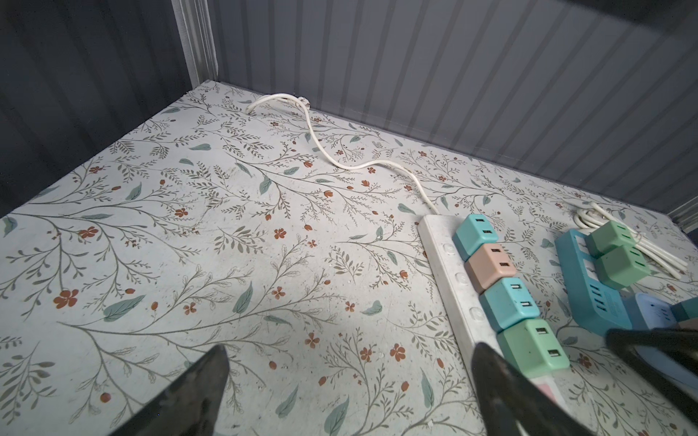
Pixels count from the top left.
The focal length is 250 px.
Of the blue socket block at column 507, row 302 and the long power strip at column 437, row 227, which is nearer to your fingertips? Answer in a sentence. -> When the blue socket block at column 507, row 302 and the long power strip at column 437, row 227 are compared by distance to the fingertips, the closer is the blue socket block.
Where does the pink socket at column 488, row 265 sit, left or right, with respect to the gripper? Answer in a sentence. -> With the gripper as reference, the pink socket at column 488, row 265 sits to the right.
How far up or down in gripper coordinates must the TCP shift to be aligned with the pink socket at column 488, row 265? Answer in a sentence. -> The TCP, moving up or down in the gripper's own frame to center on the pink socket at column 488, row 265, needs to go 8.5 centimetres down.
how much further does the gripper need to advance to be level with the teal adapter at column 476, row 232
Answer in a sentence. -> Along the gripper's pointing direction, the teal adapter at column 476, row 232 lies ahead of the fingertips by 20.2 centimetres.
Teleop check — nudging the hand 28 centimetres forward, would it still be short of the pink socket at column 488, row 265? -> no
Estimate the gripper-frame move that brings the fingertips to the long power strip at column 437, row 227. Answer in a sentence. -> The fingertips will meet the long power strip at column 437, row 227 after a gripper-frame move of 13.1 centimetres to the right, 8.4 centimetres down and 24.9 centimetres forward.
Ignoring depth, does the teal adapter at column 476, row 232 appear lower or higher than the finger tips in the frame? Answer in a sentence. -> The teal adapter at column 476, row 232 is higher in the frame.
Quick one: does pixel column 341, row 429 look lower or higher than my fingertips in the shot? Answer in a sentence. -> Pixel column 341, row 429 is lower in the shot.
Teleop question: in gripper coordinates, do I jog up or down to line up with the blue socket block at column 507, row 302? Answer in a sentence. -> In gripper coordinates, pointing straight at the blue socket block at column 507, row 302 requires the gripper to move down.
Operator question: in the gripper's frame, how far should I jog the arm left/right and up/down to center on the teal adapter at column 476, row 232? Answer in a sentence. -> The in-plane displacement from the gripper axis to the teal adapter at column 476, row 232 amounts to 16.1 centimetres to the right and 6.4 centimetres down.
